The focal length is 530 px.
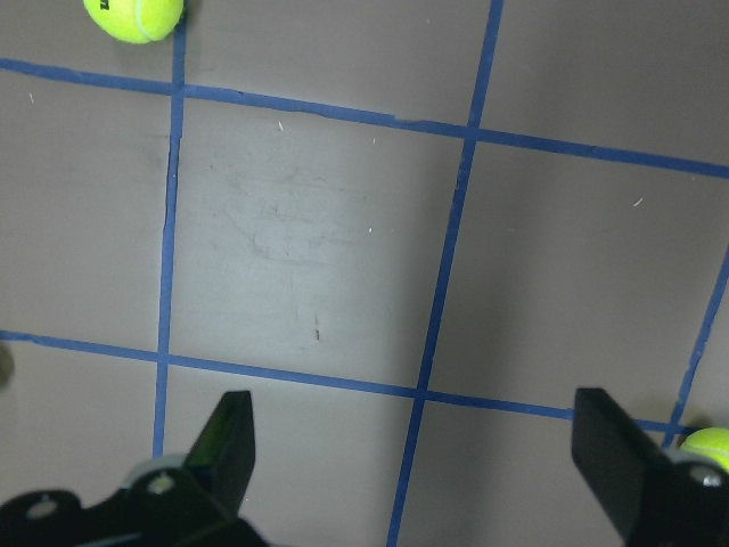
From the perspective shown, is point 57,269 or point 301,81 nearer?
point 301,81

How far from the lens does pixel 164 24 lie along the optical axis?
0.378m

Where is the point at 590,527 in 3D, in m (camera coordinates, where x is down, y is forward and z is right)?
(0.257, 0.533, 0.217)

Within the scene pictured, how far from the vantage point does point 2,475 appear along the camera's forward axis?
1.729 ft

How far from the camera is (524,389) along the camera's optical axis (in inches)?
19.39

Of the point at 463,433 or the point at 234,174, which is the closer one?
the point at 234,174

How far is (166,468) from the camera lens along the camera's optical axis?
0.106m

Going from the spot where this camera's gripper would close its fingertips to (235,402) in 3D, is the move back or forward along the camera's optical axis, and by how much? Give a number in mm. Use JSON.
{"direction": "back", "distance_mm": 25}

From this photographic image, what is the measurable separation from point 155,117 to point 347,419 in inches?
12.37

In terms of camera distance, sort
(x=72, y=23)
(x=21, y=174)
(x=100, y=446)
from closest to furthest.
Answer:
(x=72, y=23) → (x=21, y=174) → (x=100, y=446)

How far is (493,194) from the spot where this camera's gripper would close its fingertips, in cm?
31.6

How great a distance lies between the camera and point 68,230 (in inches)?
18.07

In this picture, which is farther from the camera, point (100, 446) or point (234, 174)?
point (100, 446)

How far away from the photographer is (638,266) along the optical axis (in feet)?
1.508

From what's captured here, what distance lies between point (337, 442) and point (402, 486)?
0.259ft

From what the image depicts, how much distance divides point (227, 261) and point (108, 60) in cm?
18.4

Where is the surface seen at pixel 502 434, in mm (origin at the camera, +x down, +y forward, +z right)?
(155, 506, 122)

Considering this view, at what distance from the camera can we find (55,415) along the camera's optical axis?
1.666 feet

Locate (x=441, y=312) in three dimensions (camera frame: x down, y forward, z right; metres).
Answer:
(0.037, 0.474, 0.060)

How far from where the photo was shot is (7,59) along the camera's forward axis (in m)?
0.422

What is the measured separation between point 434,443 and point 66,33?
47.1cm

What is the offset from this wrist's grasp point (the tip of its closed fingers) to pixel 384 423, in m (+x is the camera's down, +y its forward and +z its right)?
(0.105, 0.345, -0.002)

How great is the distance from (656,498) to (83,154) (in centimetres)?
47.2

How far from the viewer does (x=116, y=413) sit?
50.6cm

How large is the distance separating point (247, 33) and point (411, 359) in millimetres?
305

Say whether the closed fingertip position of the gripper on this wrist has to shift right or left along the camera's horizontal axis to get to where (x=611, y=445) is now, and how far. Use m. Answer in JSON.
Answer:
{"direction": "right", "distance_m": 0.042}

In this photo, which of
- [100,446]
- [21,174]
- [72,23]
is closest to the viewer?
[72,23]
